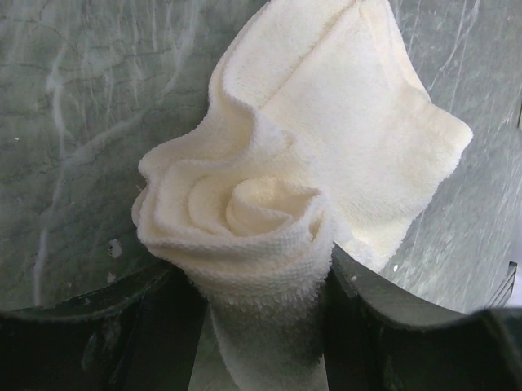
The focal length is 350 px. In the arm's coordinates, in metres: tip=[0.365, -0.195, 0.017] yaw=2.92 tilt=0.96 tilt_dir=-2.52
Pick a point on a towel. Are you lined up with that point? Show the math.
Towel: pixel (275, 148)
Spot straight below the gripper: (232, 228)
Offset right in the image ≈ -0.012 m, ignoring height (the point only appears right of the landing spot because of the viewpoint)
Offset up in the image ≈ 0.040 m
Image right, in the arm's axes = (cos(yaw), sin(yaw)) = (cos(2.92), sin(2.92)) = (-0.976, 0.220)
Image up, in the arm's axes = (-sin(yaw), cos(yaw)) = (-0.220, -0.976)
Move = offset right × image right + offset up × image up = -0.012 × (-0.976, 0.220) + 0.040 × (-0.220, -0.976) = (0.003, -0.042) m
New position = tip + move = (0.365, -0.195) + (0.003, -0.042) = (0.368, -0.237) m
Distance to move = √(0.003² + (-0.042)²) = 0.042 m
Lined up (within 0.02 m)? 0.042 ≥ 0.02, so no
